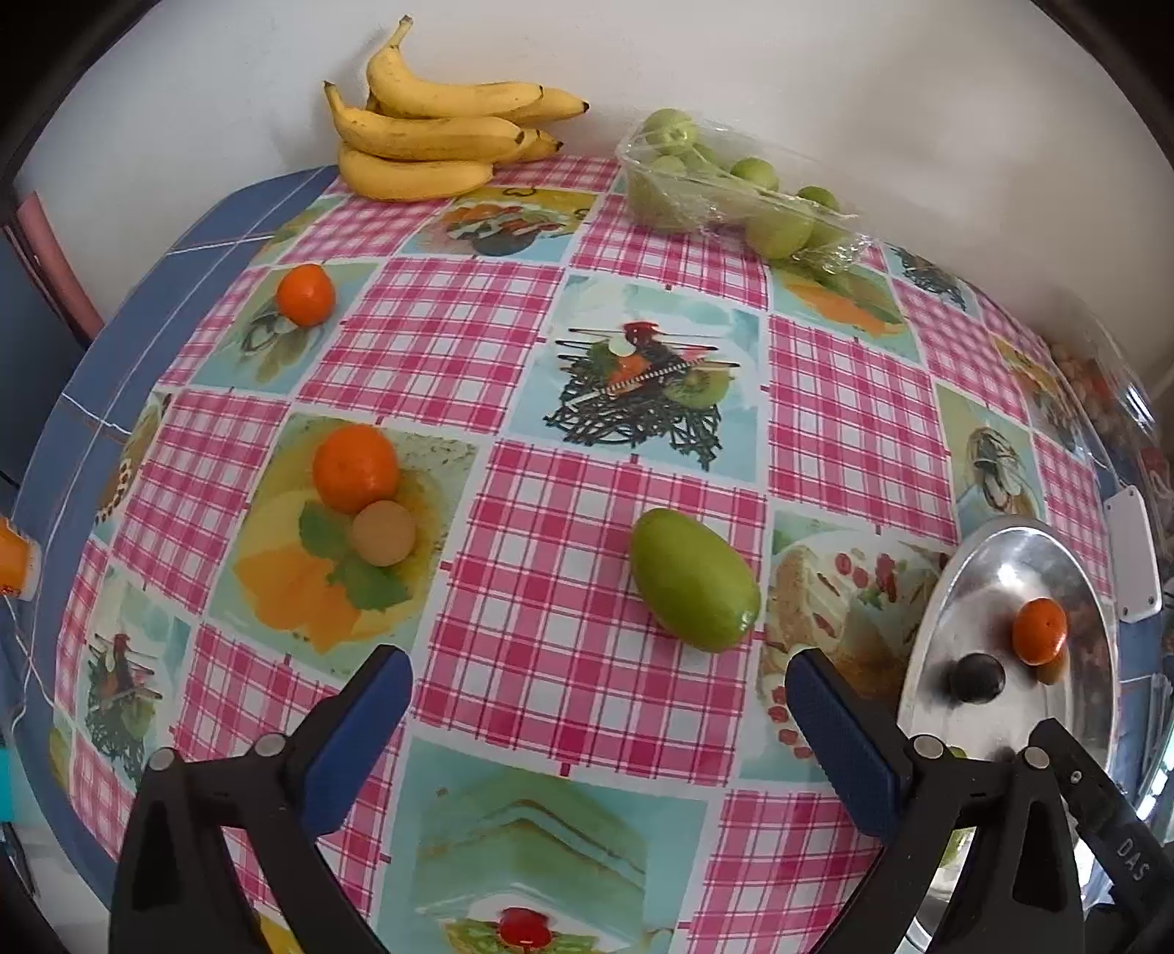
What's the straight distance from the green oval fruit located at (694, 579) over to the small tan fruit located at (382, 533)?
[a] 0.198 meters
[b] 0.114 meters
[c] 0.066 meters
[b] 0.114 meters
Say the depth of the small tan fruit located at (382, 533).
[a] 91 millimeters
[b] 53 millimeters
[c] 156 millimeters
[c] 156 millimeters
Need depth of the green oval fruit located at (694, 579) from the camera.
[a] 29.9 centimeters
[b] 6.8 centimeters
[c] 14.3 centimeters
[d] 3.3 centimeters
[c] 14.3 centimeters
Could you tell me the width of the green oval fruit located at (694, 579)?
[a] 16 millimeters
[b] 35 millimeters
[b] 35 millimeters
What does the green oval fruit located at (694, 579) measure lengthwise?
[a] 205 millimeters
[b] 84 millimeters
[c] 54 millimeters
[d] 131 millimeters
[c] 54 millimeters
